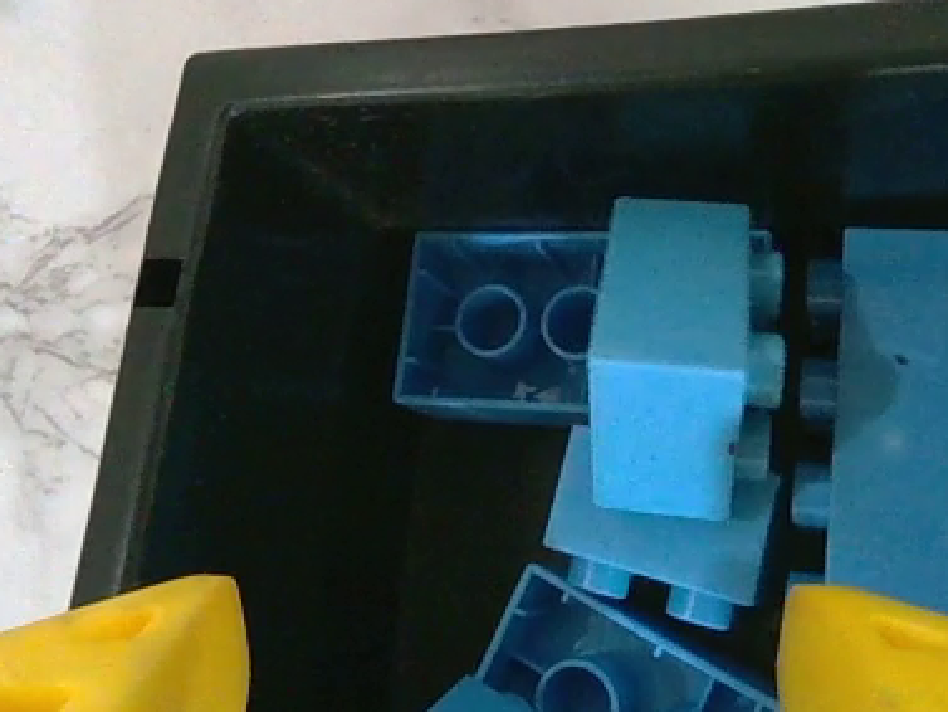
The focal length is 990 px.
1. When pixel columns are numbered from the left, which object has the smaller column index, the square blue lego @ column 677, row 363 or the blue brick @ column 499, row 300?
the blue brick
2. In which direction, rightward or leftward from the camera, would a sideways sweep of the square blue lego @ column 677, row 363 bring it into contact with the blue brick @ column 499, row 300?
leftward
